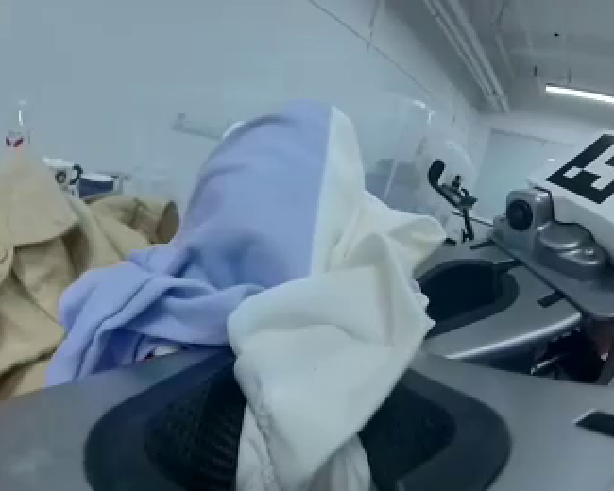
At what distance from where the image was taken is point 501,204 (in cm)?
432.5

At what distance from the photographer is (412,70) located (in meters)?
2.818

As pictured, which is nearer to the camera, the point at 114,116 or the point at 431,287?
the point at 431,287

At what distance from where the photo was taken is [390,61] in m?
2.513

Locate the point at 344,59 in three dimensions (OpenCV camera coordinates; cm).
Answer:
(34.4, -157.6, 212.1)

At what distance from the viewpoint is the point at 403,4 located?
233.8cm

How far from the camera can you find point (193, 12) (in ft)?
4.069

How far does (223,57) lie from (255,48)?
10.03 inches

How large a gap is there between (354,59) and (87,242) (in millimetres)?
2652

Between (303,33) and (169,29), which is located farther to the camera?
(303,33)

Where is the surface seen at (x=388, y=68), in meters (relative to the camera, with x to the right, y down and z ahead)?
(0.860, -1.781, 2.541)

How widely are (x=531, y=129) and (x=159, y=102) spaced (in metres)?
5.598

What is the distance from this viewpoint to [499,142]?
4.434 m

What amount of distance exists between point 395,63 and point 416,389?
3.292m

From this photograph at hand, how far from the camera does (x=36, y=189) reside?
0.176 meters

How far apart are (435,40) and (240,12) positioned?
284.3cm

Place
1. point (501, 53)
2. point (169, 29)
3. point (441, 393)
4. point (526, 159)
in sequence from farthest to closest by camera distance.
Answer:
point (526, 159)
point (501, 53)
point (169, 29)
point (441, 393)

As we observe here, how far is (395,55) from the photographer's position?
99.89 inches

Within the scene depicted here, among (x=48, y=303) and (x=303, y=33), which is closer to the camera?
(x=48, y=303)

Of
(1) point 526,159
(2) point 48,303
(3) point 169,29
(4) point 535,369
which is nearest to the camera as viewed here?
(4) point 535,369

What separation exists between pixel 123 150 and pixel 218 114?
623mm

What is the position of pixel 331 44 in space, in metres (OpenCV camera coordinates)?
(0.220, -1.619, 1.972)

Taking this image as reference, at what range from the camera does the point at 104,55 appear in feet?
3.477
